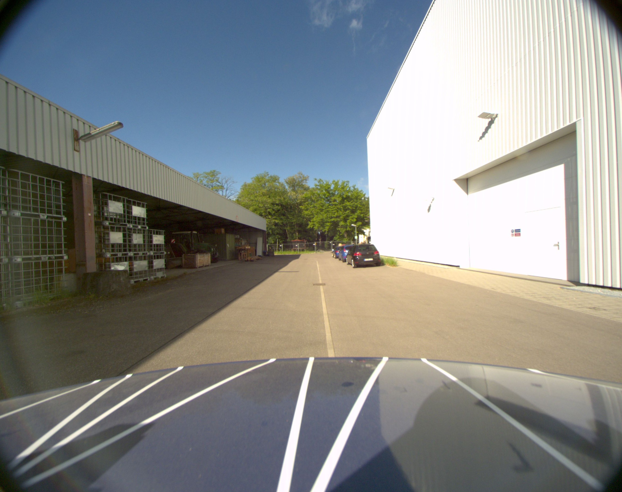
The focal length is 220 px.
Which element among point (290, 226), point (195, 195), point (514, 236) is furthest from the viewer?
point (290, 226)

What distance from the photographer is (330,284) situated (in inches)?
373

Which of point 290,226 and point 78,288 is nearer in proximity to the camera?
point 78,288

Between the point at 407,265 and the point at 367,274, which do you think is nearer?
the point at 367,274

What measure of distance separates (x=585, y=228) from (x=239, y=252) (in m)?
23.8

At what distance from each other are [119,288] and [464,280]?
12.1 meters

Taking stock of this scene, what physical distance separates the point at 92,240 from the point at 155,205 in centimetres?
1207

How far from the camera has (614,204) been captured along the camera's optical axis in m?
5.02

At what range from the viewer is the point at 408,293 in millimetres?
6848

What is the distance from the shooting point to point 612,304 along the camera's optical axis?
4698 mm

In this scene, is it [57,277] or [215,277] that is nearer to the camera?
[57,277]

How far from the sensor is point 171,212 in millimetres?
18507

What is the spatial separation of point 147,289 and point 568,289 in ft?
46.0

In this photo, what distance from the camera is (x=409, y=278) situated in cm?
953

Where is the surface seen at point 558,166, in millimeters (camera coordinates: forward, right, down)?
(6707, 7555, -2514)

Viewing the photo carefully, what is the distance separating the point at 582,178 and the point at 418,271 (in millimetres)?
6660

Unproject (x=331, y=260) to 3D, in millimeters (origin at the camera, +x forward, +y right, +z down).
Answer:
(22723, 2050, 1241)

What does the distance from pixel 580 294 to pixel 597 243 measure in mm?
1310

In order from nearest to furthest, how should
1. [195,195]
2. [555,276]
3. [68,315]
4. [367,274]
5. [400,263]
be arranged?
[68,315] → [555,276] → [367,274] → [195,195] → [400,263]

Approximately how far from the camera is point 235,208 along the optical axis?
20.4m

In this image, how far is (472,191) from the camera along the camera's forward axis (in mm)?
10374

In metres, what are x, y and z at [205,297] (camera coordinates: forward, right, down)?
(7.14, -3.50, 1.60)

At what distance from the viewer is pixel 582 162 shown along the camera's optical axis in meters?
5.56
